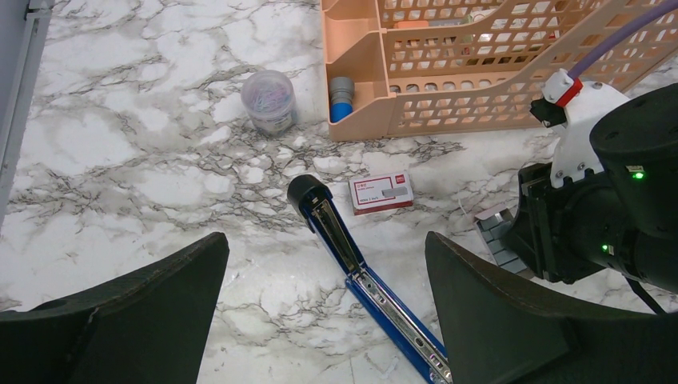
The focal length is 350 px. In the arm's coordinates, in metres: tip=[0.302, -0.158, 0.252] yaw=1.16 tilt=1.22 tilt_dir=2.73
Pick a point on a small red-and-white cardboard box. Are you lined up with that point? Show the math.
Small red-and-white cardboard box: at (380, 192)
Where the gripper would land, going straight down: (332, 288)
Offset right in the image ~ 0.052 m
Offset up in the image ~ 0.102 m
Image right, in the arm's axes = (cos(yaw), sin(yaw)) = (cos(1.16), sin(1.16)) = (0.399, 0.917)
Image up, in the arm's axes = (-sin(yaw), cos(yaw)) = (-0.917, 0.399)
Move = offset right * image right + offset up * image up = 0.052 * (0.399, 0.917) + 0.102 * (-0.917, 0.399) = (-0.073, 0.088) m
Goal = tip + move = (0.302, -0.158) + (-0.073, 0.088) = (0.229, -0.070) m
Length of the move = sqrt((-0.073)**2 + 0.088**2) = 0.114 m
Lined up (within 0.02 m)? 0.114 >= 0.02, so no
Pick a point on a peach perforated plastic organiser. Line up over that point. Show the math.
Peach perforated plastic organiser: at (448, 79)
Where the gripper would land, going straight down: (332, 288)
Offset right in the image ~ 0.147 m
Offset up in the image ~ 0.258 m
Image right, in the arm's axes = (cos(yaw), sin(yaw)) = (cos(1.16), sin(1.16)) = (0.399, 0.917)
Image up, in the arm's axes = (-sin(yaw), cos(yaw)) = (-0.917, 0.399)
Move = offset right * image right + offset up * image up = 0.147 * (0.399, 0.917) + 0.258 * (-0.917, 0.399) = (-0.178, 0.238) m
Goal = tip + move = (0.302, -0.158) + (-0.178, 0.238) = (0.124, 0.080) m
Length of the move = sqrt((-0.178)**2 + 0.238**2) = 0.297 m
Lined up already (within 0.02 m)? 0.297 >= 0.02, so no
